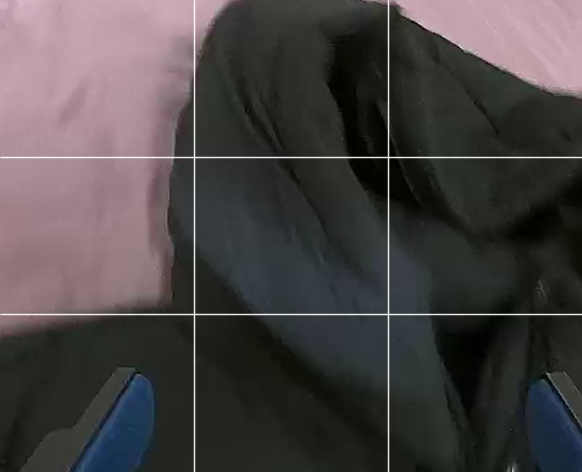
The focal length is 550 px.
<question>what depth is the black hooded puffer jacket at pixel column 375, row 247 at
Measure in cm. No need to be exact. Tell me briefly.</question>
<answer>20 centimetres, roughly.</answer>
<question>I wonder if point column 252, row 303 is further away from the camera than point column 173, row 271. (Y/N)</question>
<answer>N.</answer>
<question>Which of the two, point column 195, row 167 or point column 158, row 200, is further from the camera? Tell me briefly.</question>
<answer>Farther: point column 158, row 200</answer>
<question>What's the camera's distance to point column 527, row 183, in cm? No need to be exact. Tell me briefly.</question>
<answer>It's about 31 centimetres away.</answer>
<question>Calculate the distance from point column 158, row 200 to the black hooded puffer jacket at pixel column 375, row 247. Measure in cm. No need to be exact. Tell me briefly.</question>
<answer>14 centimetres</answer>
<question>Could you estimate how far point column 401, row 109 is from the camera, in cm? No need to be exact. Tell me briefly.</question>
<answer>Estimated at 24 centimetres.</answer>
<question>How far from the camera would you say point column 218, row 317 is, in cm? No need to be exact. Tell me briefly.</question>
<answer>Somewhere near 24 centimetres.</answer>
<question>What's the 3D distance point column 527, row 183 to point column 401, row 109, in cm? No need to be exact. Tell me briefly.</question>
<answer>Approximately 11 centimetres.</answer>
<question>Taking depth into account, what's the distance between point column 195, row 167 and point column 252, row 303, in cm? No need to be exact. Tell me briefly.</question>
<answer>It comes to 6 centimetres.</answer>
